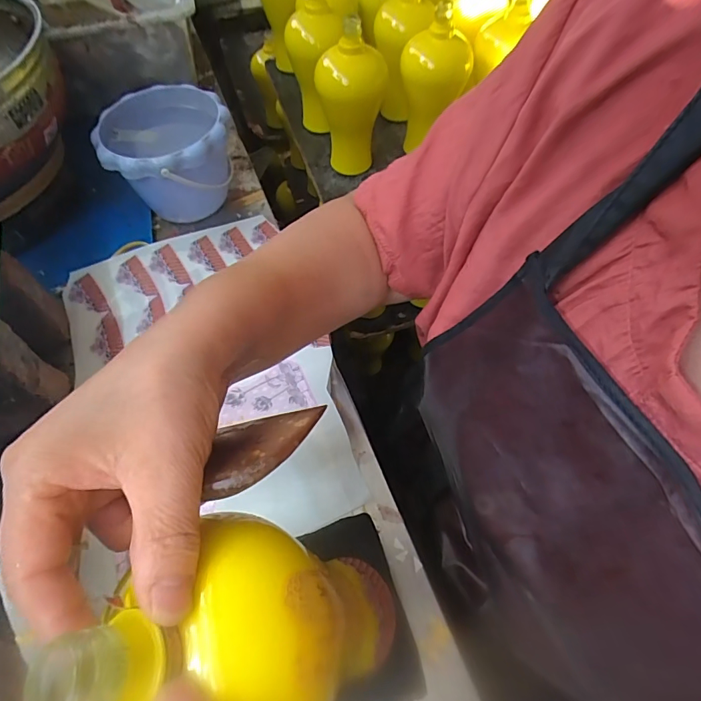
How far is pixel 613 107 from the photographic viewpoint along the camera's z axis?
19.3cm

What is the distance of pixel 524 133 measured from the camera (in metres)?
0.224

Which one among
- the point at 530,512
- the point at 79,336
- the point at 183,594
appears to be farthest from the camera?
the point at 79,336

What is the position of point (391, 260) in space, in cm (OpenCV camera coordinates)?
(3.0, -6.7, 33.0)

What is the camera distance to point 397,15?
689 mm

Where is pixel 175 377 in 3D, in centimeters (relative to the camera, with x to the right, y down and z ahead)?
(-7.1, 1.1, 17.5)

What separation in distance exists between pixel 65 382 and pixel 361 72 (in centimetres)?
54.1

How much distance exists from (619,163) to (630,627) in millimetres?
205

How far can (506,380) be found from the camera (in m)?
0.243

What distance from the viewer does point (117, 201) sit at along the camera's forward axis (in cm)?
58.1

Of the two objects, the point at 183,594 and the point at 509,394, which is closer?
the point at 183,594

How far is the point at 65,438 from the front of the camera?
0.162 m

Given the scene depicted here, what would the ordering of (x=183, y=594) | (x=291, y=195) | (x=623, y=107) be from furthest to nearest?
(x=291, y=195)
(x=623, y=107)
(x=183, y=594)

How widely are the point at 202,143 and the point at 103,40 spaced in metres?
0.285

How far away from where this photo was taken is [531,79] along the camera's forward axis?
216mm

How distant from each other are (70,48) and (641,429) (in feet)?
2.614

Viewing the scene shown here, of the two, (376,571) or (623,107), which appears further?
(376,571)

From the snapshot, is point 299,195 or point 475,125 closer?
point 475,125

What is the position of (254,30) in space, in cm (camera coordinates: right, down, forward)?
(-37.6, -125.2, 171.7)

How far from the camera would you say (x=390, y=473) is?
0.471 metres

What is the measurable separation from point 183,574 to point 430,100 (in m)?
0.694

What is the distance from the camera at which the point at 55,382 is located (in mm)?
426

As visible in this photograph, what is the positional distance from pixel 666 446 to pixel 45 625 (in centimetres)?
25.2
